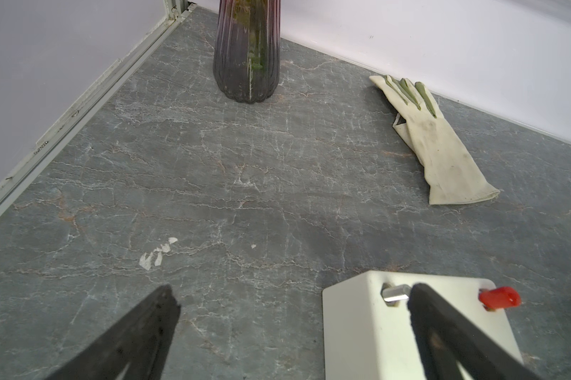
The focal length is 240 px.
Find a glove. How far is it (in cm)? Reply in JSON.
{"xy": [453, 176], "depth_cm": 38.3}
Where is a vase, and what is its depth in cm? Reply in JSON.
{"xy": [247, 36], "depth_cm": 31.0}
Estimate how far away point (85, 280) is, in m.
0.23
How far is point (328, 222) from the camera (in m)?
0.30
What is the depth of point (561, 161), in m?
0.47
